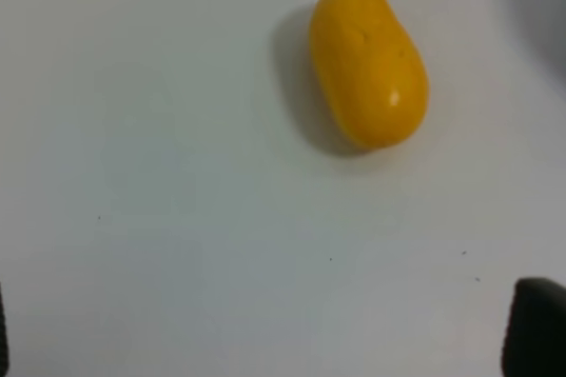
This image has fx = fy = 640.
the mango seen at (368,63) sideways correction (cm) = 7.3 right
